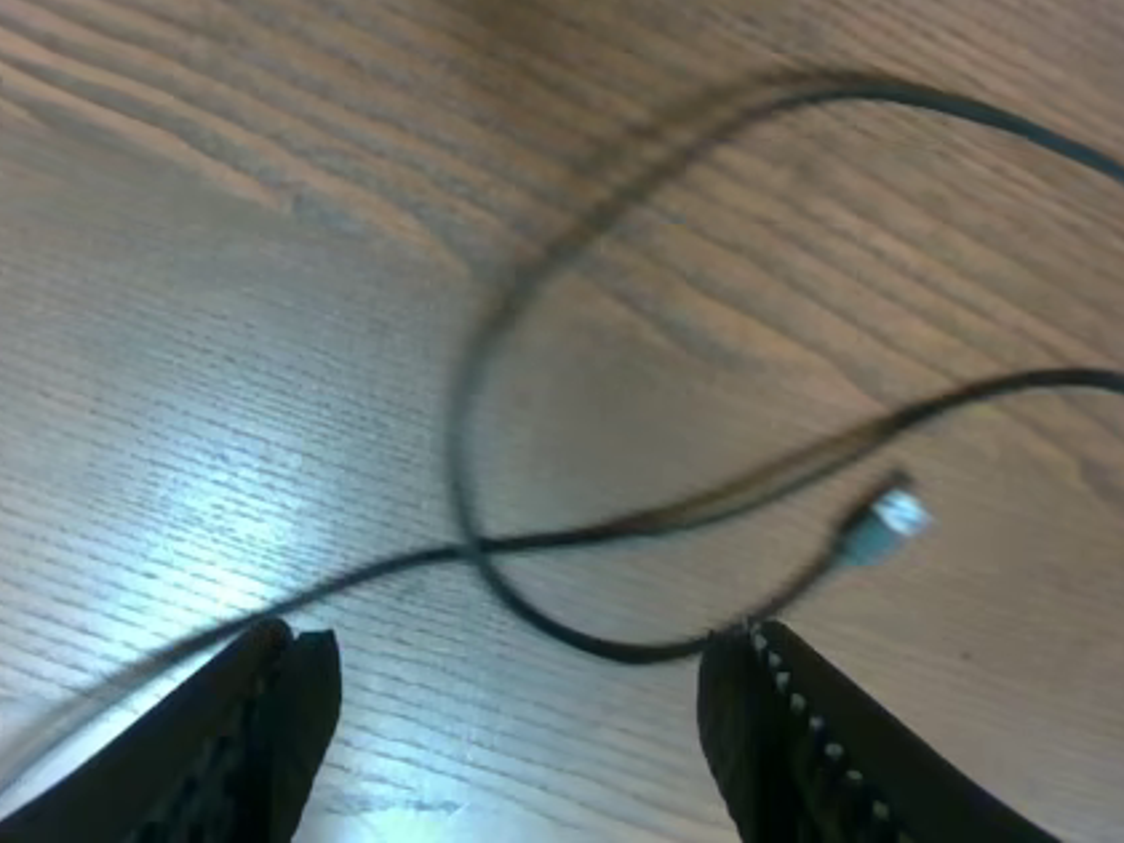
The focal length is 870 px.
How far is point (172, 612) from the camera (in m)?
0.290
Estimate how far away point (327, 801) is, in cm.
30.9
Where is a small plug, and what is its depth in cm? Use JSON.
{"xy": [893, 518], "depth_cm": 31.8}
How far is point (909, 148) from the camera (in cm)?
29.5
